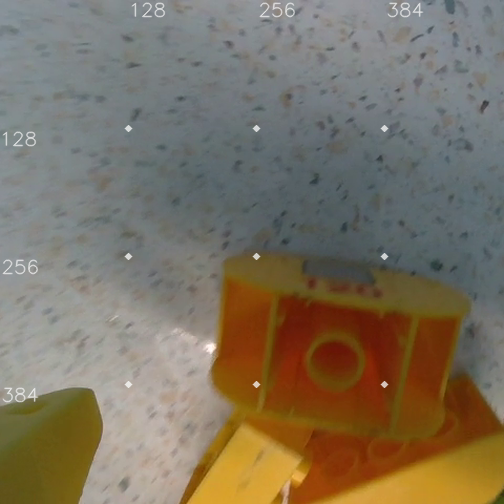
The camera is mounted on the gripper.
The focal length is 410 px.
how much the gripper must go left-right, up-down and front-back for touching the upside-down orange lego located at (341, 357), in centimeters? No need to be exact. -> Right: 1 cm, up: 1 cm, forward: 1 cm
